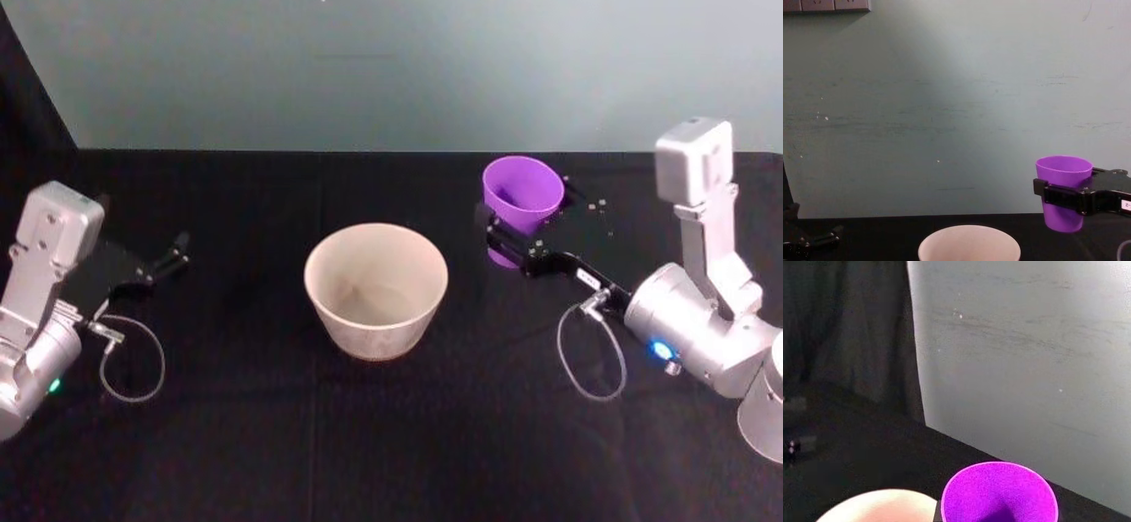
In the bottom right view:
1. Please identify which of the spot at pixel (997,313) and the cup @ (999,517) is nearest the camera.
the cup @ (999,517)
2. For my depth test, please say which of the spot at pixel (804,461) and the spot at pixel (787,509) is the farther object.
the spot at pixel (804,461)
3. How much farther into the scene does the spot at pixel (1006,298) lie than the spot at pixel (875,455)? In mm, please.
225 mm
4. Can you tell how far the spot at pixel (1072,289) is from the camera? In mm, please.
639 mm
